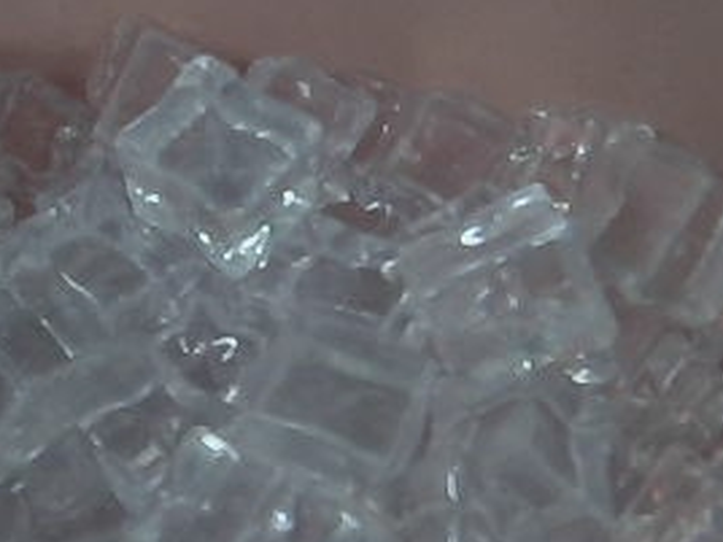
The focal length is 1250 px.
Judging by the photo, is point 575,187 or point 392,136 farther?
point 392,136

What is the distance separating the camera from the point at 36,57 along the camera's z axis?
0.249 meters

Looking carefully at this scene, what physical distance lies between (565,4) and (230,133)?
67mm

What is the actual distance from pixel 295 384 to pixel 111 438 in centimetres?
2.9

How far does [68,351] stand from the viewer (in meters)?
0.196

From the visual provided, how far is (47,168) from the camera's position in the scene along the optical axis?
0.781ft

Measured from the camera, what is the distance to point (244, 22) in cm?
25.7

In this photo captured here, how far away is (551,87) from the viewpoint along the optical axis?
0.246 meters

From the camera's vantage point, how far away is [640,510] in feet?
0.610

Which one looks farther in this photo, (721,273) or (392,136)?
(392,136)

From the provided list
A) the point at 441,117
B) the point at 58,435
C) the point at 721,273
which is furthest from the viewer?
the point at 441,117

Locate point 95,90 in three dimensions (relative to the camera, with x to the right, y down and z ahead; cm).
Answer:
(-5.3, -3.6, 25.0)

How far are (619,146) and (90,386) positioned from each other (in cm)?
10.4

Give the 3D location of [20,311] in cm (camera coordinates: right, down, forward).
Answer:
(-5.5, 0.6, 19.8)

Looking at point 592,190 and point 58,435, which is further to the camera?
point 592,190

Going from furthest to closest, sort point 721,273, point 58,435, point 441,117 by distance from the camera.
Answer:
1. point 441,117
2. point 721,273
3. point 58,435

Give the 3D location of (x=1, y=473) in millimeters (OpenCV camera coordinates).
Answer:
(-52, 29, 176)

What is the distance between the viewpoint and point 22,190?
0.233 m

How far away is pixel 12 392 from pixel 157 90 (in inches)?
3.14

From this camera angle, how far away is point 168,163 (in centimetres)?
22.9

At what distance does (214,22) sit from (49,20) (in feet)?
0.109

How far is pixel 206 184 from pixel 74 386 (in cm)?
5.5

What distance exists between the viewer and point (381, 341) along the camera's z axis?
0.658 ft
